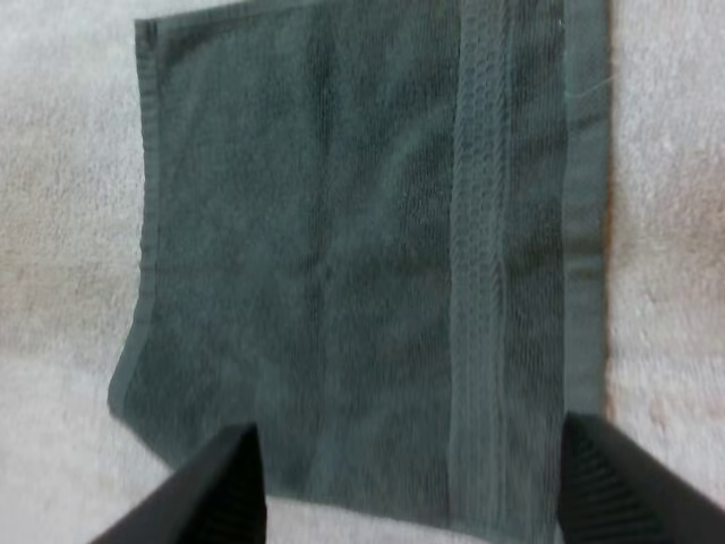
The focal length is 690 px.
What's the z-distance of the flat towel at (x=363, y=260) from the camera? 384 millimeters
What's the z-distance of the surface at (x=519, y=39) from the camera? 344 millimeters
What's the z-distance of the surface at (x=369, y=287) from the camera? 381 millimeters
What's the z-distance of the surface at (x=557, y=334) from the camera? 333 millimeters
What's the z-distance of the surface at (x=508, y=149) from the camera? 347 millimeters
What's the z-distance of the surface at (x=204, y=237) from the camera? 446 millimeters
